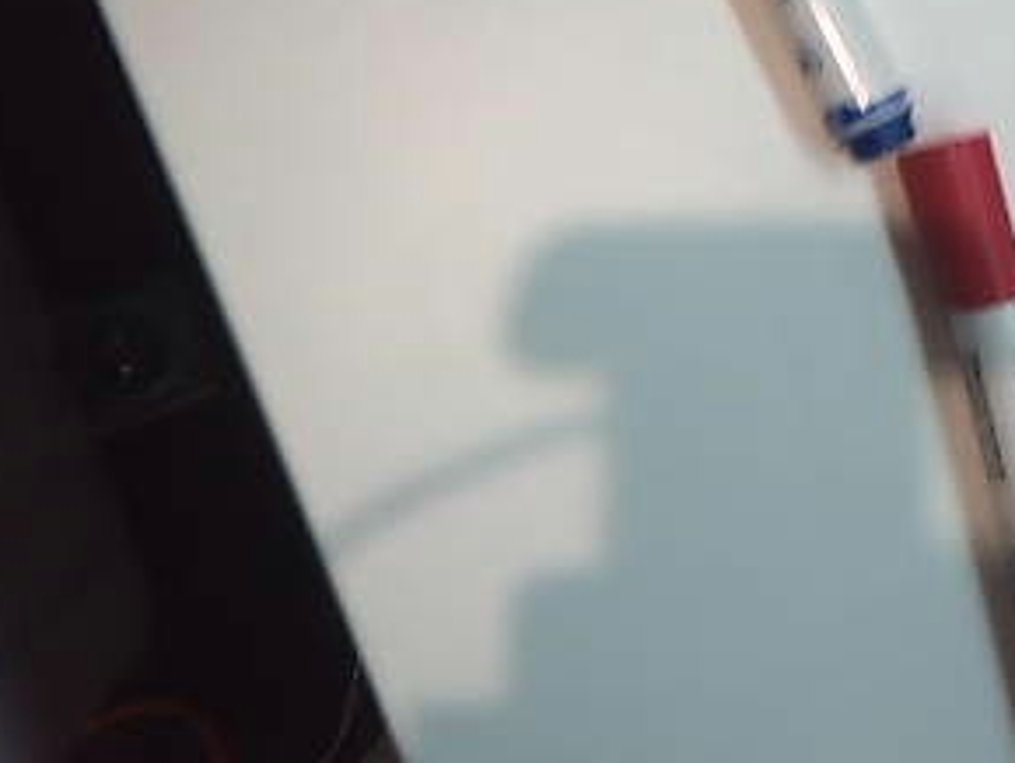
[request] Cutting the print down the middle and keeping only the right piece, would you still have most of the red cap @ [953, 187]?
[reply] yes
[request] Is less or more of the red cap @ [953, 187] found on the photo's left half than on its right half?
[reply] less
